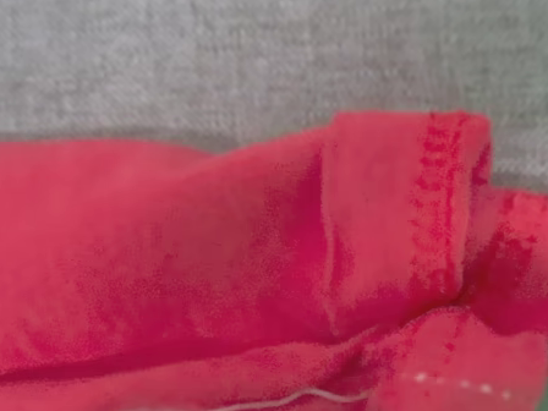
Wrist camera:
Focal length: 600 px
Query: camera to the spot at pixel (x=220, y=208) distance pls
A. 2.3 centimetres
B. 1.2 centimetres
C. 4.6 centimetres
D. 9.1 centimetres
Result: D
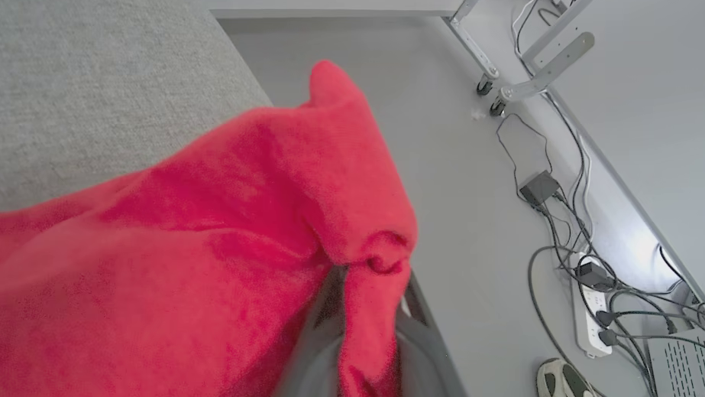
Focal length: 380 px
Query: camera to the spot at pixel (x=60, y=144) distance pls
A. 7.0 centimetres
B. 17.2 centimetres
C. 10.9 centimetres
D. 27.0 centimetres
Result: B
